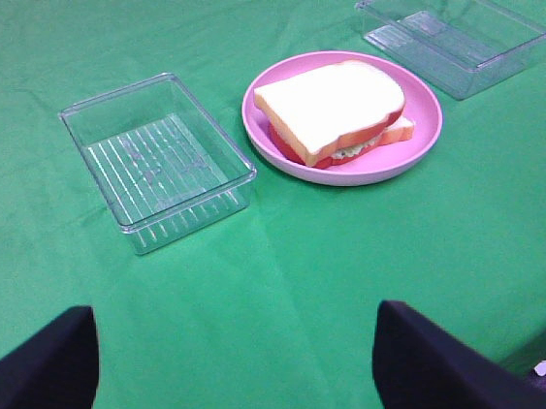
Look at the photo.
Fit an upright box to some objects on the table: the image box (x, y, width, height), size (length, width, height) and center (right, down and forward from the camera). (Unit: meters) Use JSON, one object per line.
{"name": "clear plastic container", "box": [60, 74, 196, 180], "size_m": [0.190, 0.132, 0.048], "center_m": [-0.118, -0.048, 0.480]}

